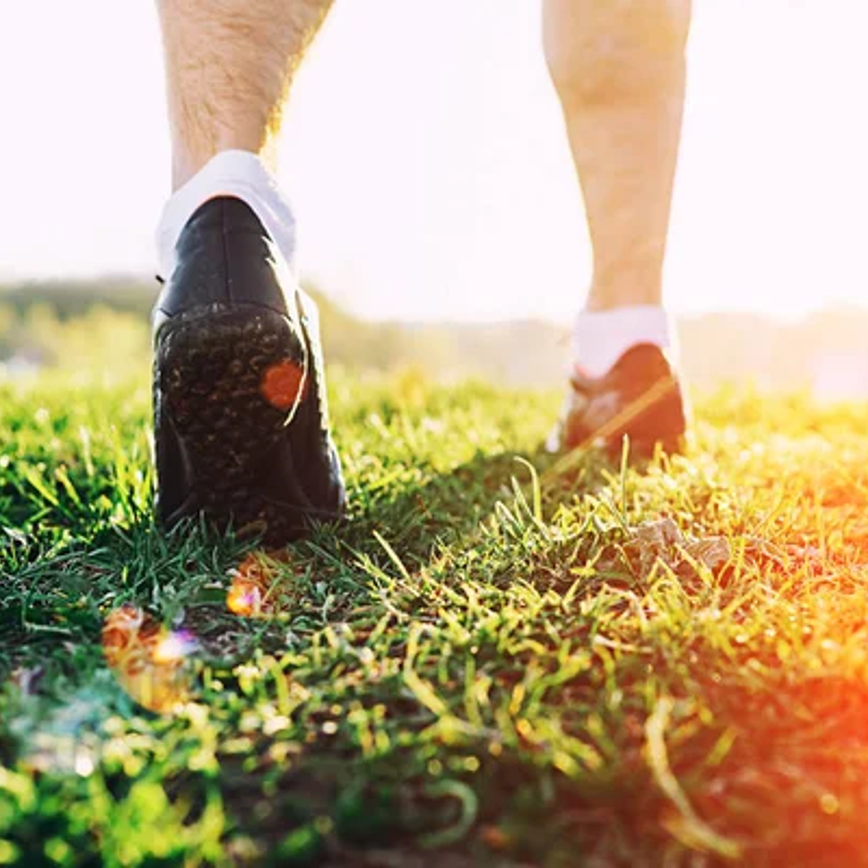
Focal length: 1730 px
I'd like to know the width of the white sock located at 237,185. Answer: 8.2 cm
What is the distance between the camera and the shoe sole located at 233,413? Answer: 96.1 cm
Please check if the black sneaker located at 239,385's width goes beyond 5.9 cm. True or false? Answer: True
